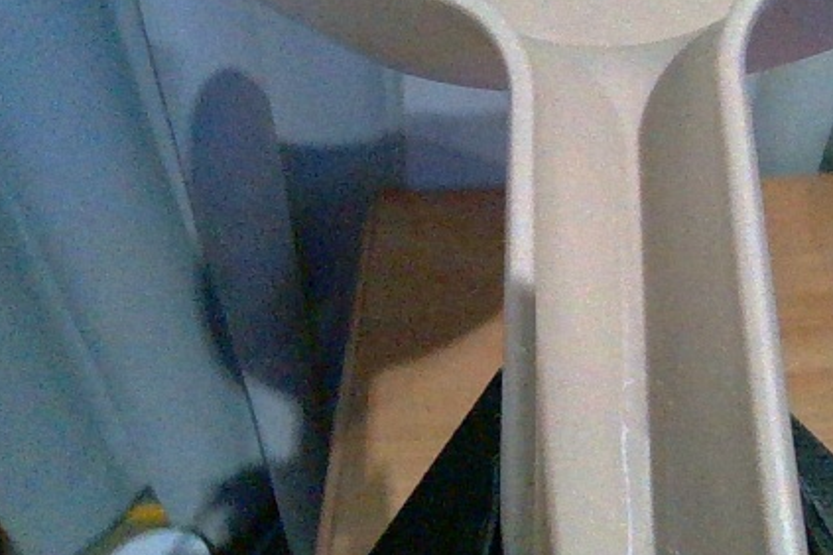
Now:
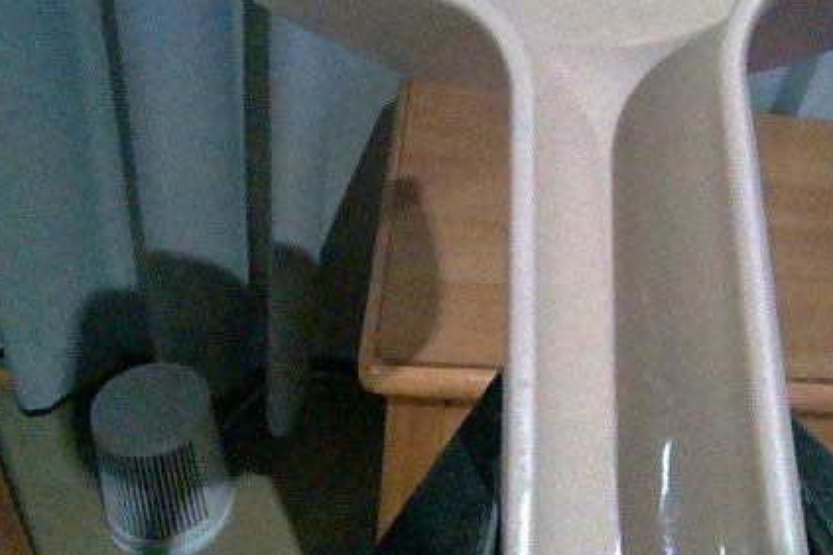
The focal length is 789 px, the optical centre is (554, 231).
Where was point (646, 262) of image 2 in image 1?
moved
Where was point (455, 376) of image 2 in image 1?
out of view
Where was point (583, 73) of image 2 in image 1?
moved
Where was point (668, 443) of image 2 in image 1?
moved
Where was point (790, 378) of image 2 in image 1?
out of view
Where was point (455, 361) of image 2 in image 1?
out of view
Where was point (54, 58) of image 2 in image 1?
out of view
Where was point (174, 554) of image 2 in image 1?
out of view
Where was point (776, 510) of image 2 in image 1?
on the gripper
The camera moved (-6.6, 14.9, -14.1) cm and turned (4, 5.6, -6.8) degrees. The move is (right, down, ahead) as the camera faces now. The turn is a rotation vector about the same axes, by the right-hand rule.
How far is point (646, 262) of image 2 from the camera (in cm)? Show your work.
Match in image 1: it moved, so can't triangulate
Depth by eye: about 9.5 cm
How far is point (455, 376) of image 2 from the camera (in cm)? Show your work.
Match in image 1: out of view, so can't triangulate
Depth by eye: about 47.2 cm
